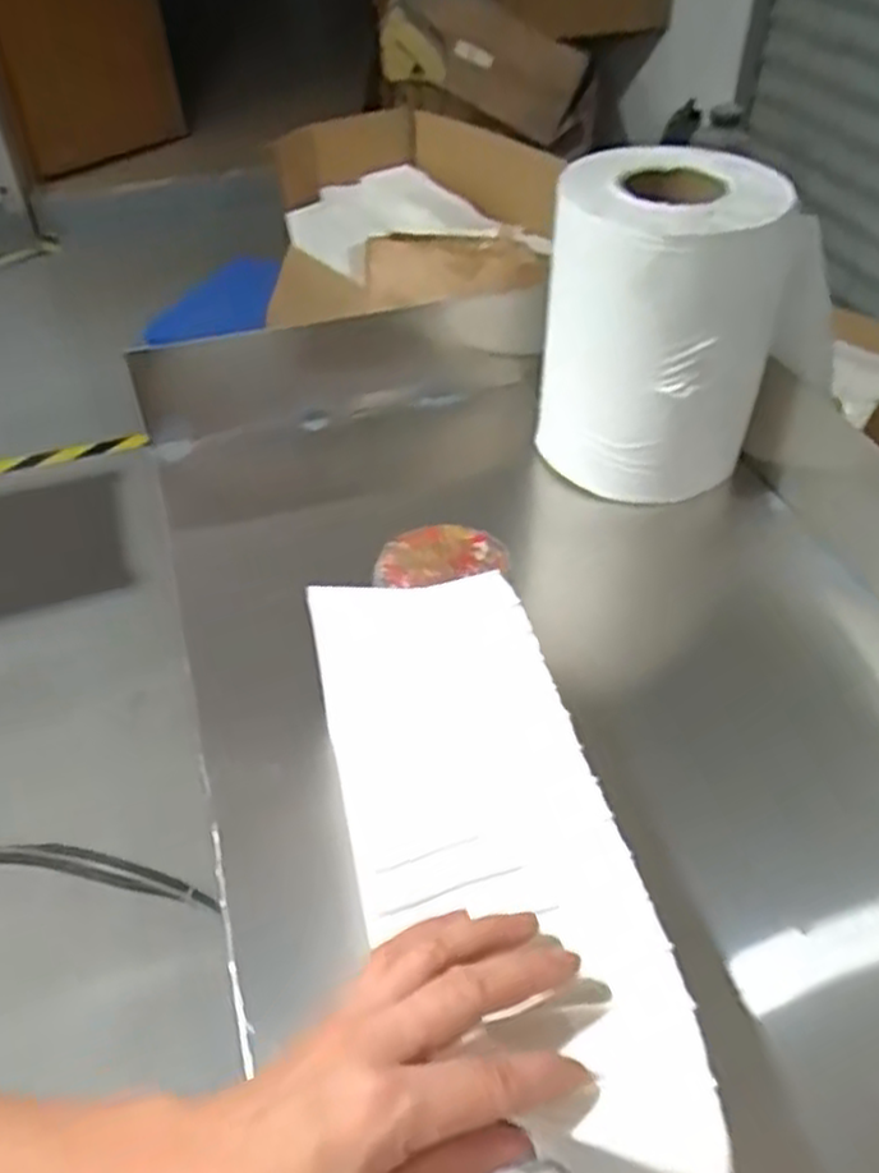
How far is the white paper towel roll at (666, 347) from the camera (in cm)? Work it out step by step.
Endpoints: (666, 146), (666, 504)
Physical size ~ 28.6 cm
Apparent size = 504 - 146 = 358 px
Focal length ~ 900 px
Depth = focal length * physical size / apparent size = 900 * 28.6 / 358 = 71.9 cm
